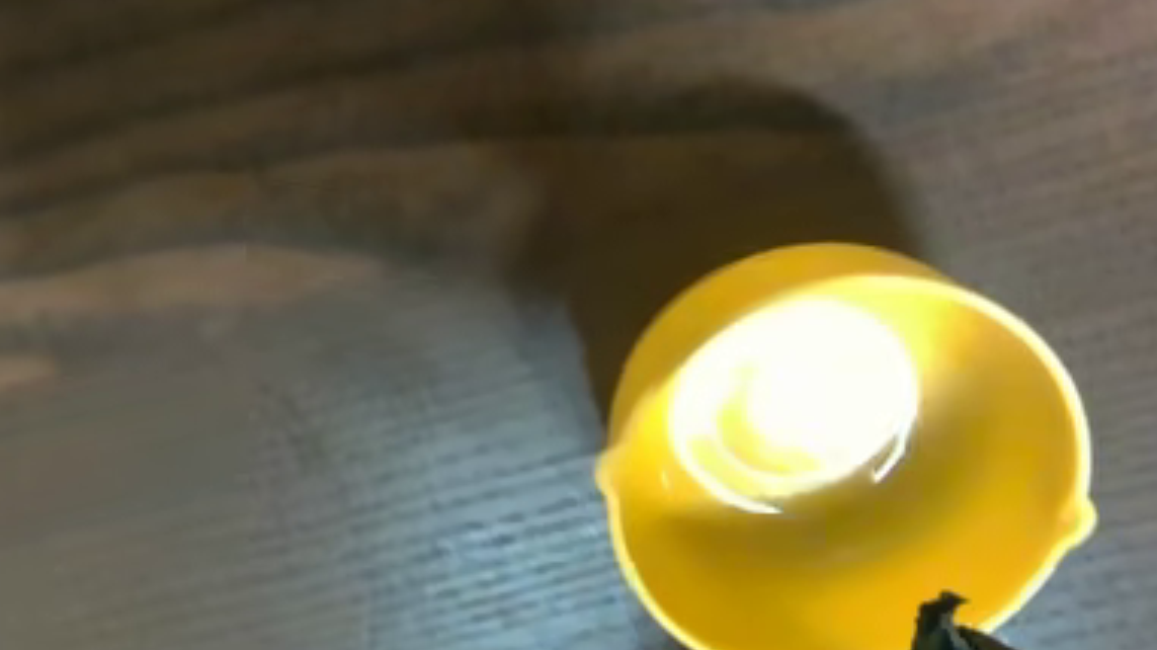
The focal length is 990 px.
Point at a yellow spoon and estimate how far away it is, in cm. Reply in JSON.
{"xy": [845, 466], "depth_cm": 16.2}
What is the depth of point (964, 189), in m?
0.156
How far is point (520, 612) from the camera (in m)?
0.175
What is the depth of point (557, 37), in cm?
15.5
